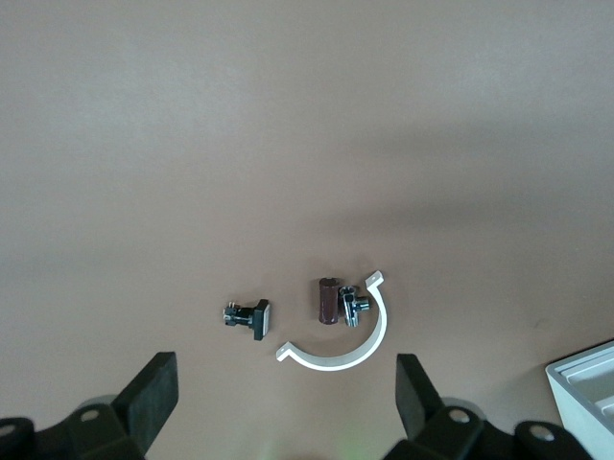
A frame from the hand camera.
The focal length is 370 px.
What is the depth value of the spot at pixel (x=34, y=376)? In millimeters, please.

569 millimeters.

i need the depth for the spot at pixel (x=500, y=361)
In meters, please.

0.590 meters.

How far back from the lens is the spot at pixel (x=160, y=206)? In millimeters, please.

497 millimeters.

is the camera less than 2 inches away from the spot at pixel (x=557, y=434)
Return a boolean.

False

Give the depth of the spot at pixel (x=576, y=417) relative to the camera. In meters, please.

0.541 meters.

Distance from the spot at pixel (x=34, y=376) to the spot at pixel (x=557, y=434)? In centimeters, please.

70.2 centimeters.

